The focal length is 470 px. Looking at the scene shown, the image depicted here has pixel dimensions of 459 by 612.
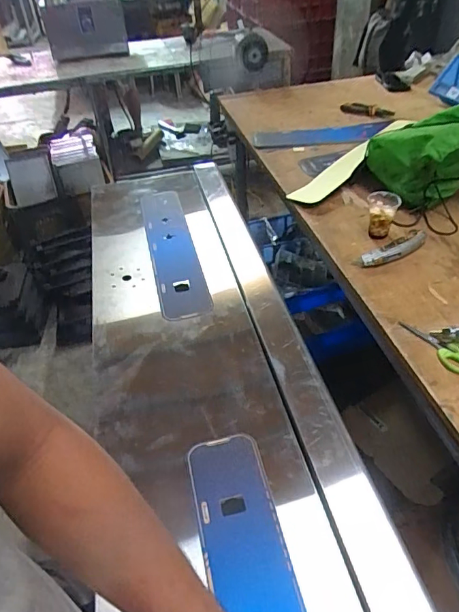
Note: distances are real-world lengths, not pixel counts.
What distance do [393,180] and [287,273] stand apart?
71.7cm

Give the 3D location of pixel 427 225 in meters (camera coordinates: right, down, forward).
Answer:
(0.413, -0.169, 0.972)

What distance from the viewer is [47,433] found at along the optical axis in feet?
1.153

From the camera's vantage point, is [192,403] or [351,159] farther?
[351,159]

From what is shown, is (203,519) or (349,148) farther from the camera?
(349,148)

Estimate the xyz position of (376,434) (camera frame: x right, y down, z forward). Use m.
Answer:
(0.383, 0.335, 1.214)

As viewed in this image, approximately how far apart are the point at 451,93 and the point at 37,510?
1.665 m

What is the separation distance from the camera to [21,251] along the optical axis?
202.1 centimetres

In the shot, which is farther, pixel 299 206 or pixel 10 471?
pixel 299 206

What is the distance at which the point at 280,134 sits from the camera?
1.392 m

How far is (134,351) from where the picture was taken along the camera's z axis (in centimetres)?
80.7

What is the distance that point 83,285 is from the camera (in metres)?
1.933

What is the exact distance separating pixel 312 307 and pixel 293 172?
1.489 feet

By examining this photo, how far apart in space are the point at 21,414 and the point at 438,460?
1.061 meters

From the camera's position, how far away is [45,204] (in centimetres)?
222.6

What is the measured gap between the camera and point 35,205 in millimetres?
2253

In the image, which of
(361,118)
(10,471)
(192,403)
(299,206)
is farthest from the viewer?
(361,118)

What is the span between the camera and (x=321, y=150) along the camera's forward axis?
1.306m

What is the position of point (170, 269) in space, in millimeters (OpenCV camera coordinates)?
(-122, -75, 961)

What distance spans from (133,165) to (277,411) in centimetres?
226.0

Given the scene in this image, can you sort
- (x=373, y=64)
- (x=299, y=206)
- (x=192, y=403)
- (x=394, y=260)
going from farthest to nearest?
(x=373, y=64) > (x=299, y=206) > (x=394, y=260) > (x=192, y=403)

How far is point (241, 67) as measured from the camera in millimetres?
1824

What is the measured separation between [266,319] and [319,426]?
0.246 m
